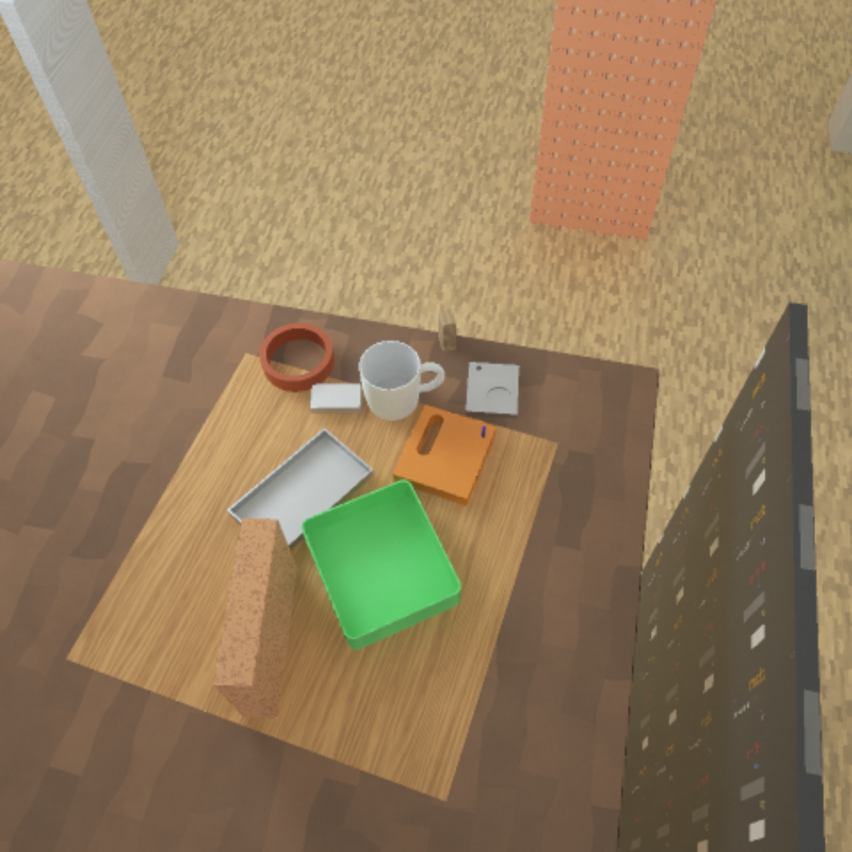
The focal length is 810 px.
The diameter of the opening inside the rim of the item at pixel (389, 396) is 70 mm.
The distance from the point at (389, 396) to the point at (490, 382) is 144 mm.
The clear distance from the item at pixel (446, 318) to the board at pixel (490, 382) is 32 mm.
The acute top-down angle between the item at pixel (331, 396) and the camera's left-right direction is 1 degree.
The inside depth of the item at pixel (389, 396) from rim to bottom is 71 mm.
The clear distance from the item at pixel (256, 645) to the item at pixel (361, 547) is 20 mm.
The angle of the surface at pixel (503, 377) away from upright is 90 degrees.
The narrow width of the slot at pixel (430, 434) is 17 mm.
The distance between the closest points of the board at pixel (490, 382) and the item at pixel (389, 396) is 36 mm.
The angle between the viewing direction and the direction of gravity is 32 degrees.
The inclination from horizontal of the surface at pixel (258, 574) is 1 degree.
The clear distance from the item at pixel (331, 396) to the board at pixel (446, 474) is 75 mm.
